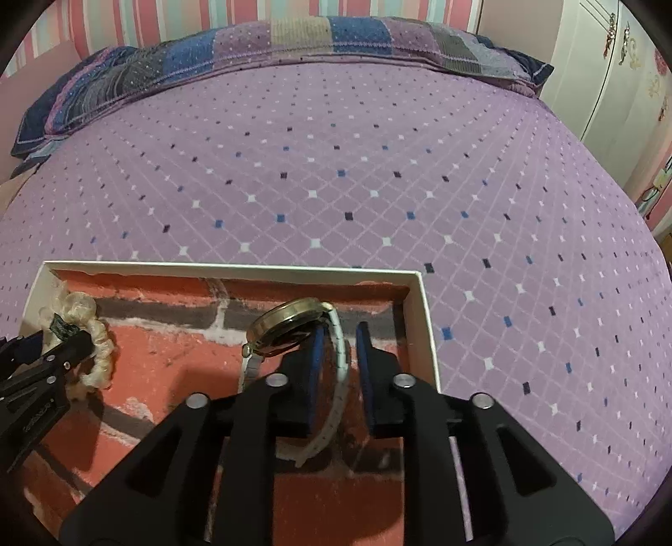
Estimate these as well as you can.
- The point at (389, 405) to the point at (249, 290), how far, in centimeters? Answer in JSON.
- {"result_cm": 10.8}
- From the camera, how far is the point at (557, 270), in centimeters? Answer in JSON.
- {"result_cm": 17.9}
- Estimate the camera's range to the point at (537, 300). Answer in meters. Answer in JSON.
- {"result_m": 0.163}
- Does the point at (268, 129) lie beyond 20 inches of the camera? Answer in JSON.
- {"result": false}
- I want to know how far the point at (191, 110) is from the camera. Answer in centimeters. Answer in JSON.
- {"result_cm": 34.8}
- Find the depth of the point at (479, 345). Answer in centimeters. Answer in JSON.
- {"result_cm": 14.6}
